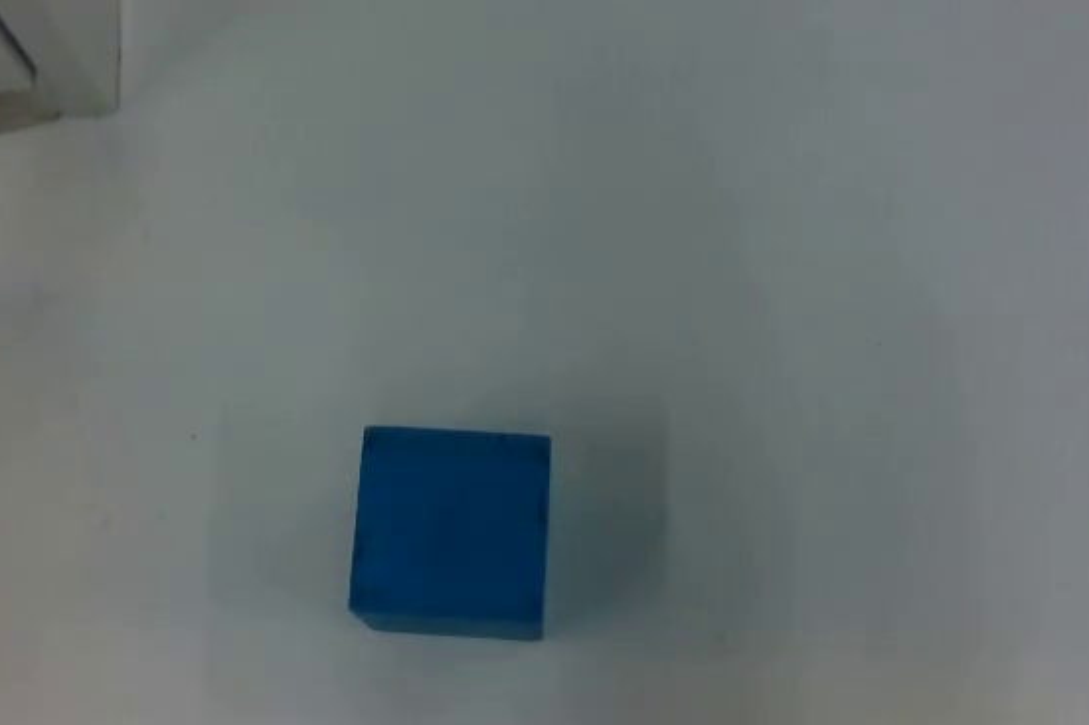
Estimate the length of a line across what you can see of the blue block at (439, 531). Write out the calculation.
True span ≈ 5.0 cm
Edge pixels: (355, 525), (549, 539)
Apparent span = √((549 - 355)² + (539 - 525)²) = 195 px
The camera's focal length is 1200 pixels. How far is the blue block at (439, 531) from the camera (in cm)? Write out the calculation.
Distance = focal length · true span / apparent span = 1200 · 5.0 / 195 = 30.8 cm
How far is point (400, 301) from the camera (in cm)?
38.1
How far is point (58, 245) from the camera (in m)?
0.392
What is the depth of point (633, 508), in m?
0.361
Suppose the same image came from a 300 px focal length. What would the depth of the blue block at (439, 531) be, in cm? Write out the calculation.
Distance = focal length · true span / apparent span = 300 · 5.0 / 195 = 7.7 cm
